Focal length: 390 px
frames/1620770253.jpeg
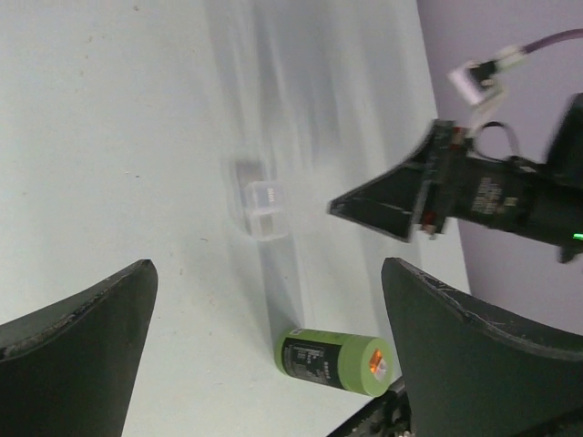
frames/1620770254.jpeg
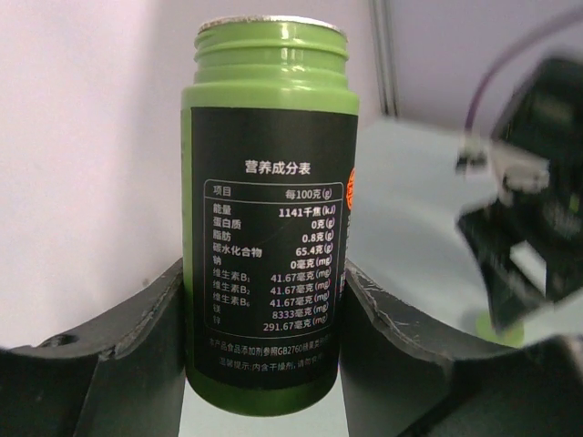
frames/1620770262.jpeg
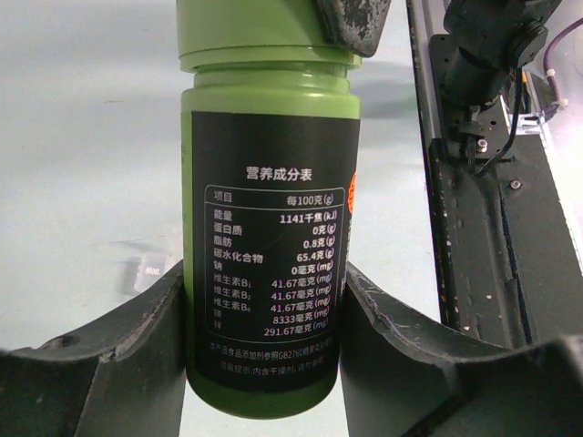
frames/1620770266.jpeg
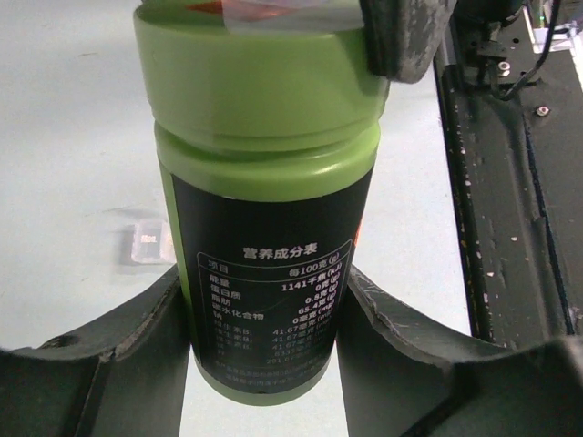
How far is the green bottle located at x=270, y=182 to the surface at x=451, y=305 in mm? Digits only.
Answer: 305
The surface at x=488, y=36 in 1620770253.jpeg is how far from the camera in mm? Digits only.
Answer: 743
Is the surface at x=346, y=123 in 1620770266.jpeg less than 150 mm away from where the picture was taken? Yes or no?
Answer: Yes.
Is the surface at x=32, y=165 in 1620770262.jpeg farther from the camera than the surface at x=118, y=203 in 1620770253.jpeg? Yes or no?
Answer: Yes.
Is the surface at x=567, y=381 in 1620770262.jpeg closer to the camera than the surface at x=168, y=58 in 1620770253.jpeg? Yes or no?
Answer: Yes.
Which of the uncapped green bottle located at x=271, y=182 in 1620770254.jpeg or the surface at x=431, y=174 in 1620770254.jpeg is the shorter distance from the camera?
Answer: uncapped green bottle located at x=271, y=182 in 1620770254.jpeg
